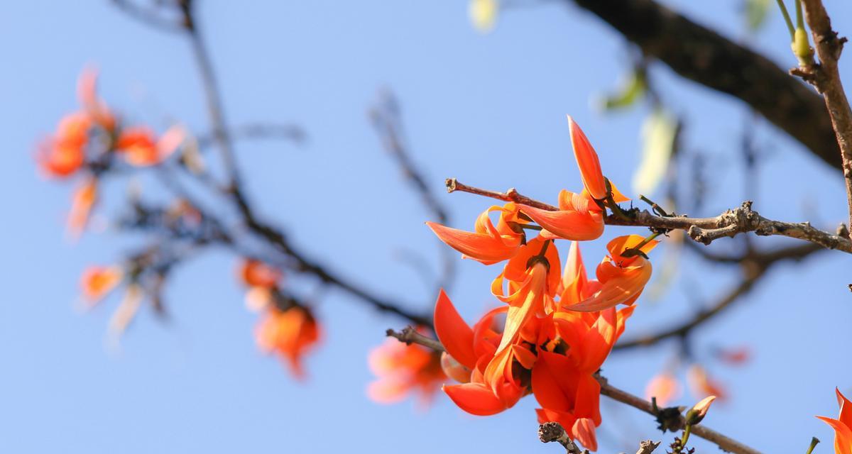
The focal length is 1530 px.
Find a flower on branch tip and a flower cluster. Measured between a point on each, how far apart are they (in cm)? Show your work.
Flower on branch tip: at (473, 360), depth ≈ 71.2 cm
Flower cluster: at (545, 306), depth ≈ 71.3 cm
Offset across the image ≈ 4.2 cm
Depth offset = 71.3 − 71.2 = 0.1 cm
Distance = √(offset across the image² + depth offset²) = √(4.2² + 0.1²) = 4.2 cm
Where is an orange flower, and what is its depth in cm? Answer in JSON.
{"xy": [576, 369], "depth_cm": 69.9}
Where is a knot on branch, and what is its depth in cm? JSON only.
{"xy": [731, 225], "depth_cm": 63.1}
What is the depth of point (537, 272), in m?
0.683
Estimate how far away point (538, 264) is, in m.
0.684
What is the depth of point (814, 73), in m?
0.596
